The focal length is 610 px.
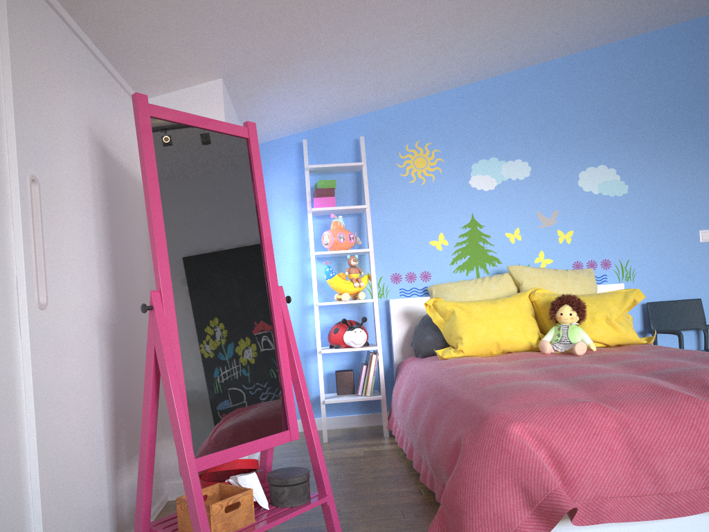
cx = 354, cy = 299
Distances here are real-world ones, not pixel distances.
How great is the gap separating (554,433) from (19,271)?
1558mm

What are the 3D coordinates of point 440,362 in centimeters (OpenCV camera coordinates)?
(46, 34, 328)

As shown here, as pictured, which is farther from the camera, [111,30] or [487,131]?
[487,131]

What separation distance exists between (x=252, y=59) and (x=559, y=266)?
8.01ft

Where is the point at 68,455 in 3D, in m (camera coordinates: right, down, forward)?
(-0.79, 0.43, 1.69)

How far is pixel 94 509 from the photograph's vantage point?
185 centimetres

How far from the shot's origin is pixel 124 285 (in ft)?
7.54

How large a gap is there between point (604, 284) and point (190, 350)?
3.11 meters

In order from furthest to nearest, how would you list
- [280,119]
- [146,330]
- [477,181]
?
1. [477,181]
2. [280,119]
3. [146,330]

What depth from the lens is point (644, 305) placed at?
410 centimetres

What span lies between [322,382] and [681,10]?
3.21m

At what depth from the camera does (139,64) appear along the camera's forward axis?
236cm

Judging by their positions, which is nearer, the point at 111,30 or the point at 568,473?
the point at 568,473

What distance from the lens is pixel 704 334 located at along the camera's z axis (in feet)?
13.2

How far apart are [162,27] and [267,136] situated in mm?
1681

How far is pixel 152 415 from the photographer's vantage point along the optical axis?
181 centimetres

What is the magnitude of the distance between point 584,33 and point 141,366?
3178mm

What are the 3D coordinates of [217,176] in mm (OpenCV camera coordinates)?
(-456, -409, 2045)

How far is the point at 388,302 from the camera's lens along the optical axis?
3.98 metres

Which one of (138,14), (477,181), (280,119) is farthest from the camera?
(477,181)

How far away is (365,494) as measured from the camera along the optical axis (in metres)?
2.58

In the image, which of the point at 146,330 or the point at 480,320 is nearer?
the point at 146,330

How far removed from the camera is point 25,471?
148 centimetres
